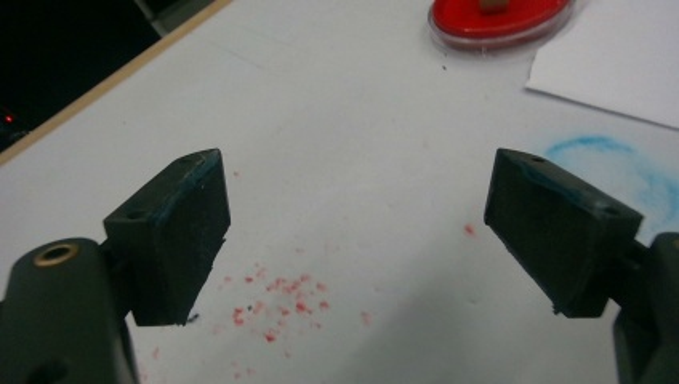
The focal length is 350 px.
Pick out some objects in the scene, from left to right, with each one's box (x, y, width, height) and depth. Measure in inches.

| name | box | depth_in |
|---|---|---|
| red plastic container | [429, 0, 144, 51] | 7.8 |
| white paper sheet | [527, 0, 152, 128] | 6.5 |

